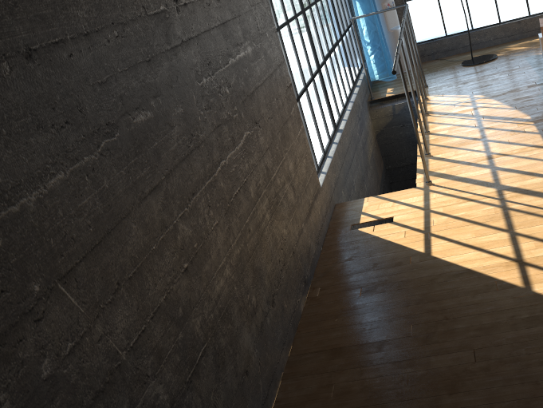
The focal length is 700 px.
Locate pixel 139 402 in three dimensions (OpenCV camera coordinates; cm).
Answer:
(-31, 47, 179)

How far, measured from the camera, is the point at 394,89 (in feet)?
23.2

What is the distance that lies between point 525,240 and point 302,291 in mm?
1066

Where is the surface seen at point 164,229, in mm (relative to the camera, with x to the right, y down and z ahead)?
(-306, 70, 2083)

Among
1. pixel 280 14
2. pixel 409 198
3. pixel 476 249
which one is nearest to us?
pixel 476 249

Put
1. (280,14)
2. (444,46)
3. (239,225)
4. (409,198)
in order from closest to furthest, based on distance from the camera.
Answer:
(239,225) < (409,198) < (444,46) < (280,14)

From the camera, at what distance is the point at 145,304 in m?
1.90

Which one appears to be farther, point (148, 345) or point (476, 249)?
point (476, 249)

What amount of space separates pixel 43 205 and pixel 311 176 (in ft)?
8.26

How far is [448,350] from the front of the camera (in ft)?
8.69

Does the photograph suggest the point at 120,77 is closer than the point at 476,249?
Yes

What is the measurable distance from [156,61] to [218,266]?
71 cm

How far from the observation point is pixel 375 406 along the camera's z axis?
2489 mm

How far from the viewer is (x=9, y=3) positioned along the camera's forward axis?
155 cm

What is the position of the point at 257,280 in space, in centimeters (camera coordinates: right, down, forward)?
(-5, 29, 277)

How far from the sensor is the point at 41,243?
1.53m

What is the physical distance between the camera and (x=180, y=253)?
2.16m

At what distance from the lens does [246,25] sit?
3.30 m

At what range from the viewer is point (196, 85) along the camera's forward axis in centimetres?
253

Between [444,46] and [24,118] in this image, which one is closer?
[24,118]

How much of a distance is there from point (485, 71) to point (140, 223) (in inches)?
215

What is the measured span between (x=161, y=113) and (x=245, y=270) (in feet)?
2.42

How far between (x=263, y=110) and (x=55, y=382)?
6.57ft
